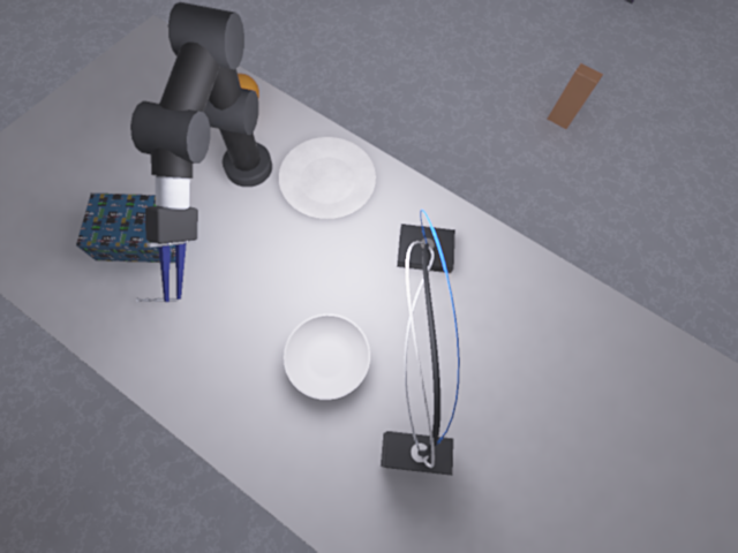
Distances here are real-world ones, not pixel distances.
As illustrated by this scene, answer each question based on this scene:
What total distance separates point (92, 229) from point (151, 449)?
102.7 centimetres

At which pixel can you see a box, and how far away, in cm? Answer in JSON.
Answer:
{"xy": [118, 228], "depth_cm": 88.5}

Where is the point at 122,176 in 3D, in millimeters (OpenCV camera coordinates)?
(-563, -228, 1017)

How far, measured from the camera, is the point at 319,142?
41.67 inches

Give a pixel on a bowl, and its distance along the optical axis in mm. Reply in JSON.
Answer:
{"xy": [326, 356], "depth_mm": 882}

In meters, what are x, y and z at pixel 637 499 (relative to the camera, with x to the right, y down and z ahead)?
(0.491, 0.409, 0.815)

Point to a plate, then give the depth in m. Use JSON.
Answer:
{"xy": [326, 177], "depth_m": 1.037}

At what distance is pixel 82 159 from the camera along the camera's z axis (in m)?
1.030

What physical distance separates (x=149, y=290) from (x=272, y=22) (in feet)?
6.676

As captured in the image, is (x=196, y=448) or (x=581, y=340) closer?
(x=196, y=448)

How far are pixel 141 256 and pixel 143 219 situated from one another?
0.077m

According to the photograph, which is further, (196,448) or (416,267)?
(416,267)

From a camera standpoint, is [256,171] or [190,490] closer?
[256,171]

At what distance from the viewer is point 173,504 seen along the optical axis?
5.007ft

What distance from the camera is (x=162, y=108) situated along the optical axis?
2.272 ft

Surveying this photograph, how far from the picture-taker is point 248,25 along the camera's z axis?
2378mm

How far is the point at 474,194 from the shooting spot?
2049 mm

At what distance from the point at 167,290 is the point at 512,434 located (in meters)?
0.687

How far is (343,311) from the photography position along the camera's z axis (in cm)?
92.2

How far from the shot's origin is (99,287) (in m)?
0.917
